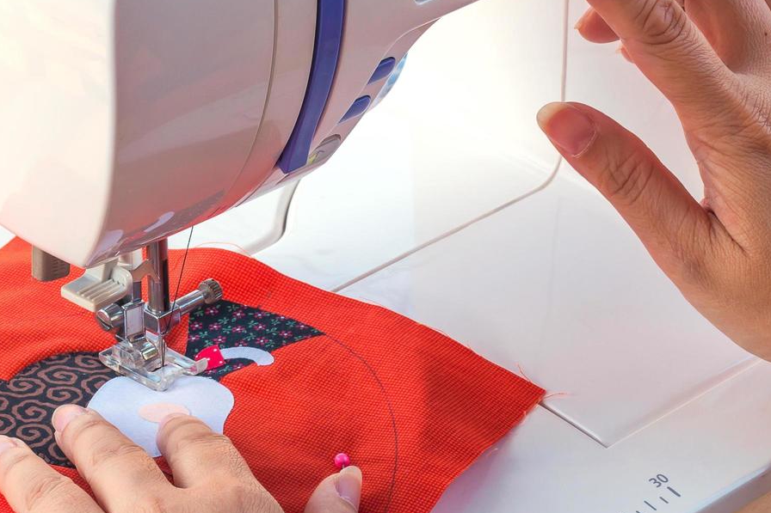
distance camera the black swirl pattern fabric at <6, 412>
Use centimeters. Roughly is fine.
approx. 64 centimeters
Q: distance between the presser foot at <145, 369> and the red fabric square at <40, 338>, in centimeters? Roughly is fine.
approx. 4 centimeters
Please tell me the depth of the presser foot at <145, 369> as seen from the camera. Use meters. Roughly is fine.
approx. 0.65 meters
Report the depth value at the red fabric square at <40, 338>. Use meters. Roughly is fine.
approx. 0.67 meters
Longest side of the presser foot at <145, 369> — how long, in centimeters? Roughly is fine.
approx. 3 centimeters
